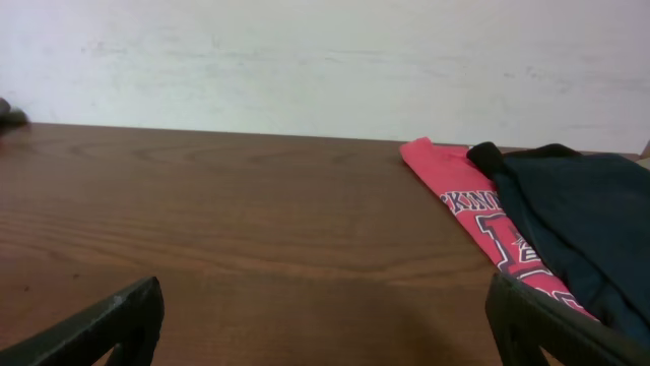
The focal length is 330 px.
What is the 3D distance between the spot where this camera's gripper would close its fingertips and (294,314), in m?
0.209

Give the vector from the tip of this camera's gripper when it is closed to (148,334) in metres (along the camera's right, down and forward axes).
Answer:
(-0.048, 0.008, -0.003)

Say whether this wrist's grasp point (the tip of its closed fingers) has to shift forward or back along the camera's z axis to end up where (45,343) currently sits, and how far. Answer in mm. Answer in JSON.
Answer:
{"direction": "back", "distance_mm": 31}

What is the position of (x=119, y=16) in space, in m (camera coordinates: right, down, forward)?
(-0.329, -0.268, 0.530)

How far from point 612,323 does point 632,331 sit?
0.011 meters

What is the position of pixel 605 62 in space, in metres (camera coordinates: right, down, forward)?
(0.446, -0.187, 0.513)

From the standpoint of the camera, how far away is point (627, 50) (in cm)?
50.2

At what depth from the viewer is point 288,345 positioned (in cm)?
26.1

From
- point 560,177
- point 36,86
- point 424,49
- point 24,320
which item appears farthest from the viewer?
point 36,86

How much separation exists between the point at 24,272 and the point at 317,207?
30.6 cm

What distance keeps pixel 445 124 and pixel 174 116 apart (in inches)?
19.43

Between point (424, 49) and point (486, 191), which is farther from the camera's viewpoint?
point (424, 49)

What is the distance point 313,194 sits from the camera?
449mm

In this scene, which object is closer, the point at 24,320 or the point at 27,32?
the point at 24,320

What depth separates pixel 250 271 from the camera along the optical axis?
32.7 cm

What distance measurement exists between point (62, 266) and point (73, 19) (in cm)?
44.0

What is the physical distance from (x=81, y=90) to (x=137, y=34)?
0.167 meters

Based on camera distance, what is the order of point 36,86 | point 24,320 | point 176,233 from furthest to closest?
point 36,86 → point 176,233 → point 24,320

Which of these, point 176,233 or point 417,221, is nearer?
point 176,233

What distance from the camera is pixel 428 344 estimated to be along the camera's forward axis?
0.870 ft

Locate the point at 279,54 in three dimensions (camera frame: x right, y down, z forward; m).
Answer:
(-0.069, -0.208, 0.539)

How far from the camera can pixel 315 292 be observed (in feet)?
1.010

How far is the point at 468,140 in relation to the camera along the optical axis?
0.593 m

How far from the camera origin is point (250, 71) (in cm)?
55.7

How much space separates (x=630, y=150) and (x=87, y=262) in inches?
32.98

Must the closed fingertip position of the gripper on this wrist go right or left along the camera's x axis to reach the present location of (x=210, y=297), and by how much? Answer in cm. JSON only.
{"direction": "left", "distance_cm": 10.1}

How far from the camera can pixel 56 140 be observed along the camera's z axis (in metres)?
0.571
